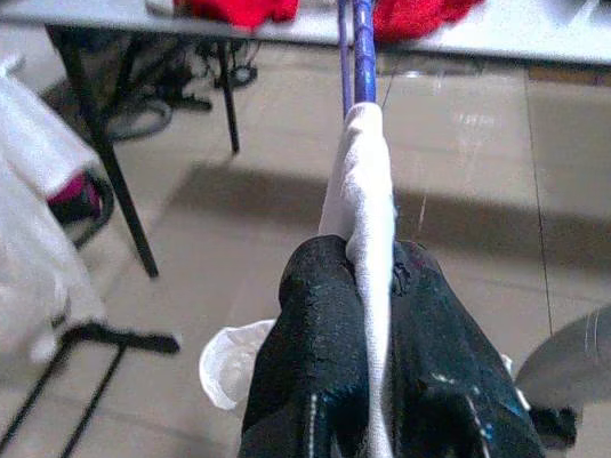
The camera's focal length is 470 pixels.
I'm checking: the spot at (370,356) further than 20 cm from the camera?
no
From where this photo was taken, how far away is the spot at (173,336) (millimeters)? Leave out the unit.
1031
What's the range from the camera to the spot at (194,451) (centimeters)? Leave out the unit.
89.1
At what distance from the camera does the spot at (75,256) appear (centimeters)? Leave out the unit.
82.4
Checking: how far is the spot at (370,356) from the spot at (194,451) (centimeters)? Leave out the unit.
94.8
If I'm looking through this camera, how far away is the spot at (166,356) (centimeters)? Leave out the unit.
102.1
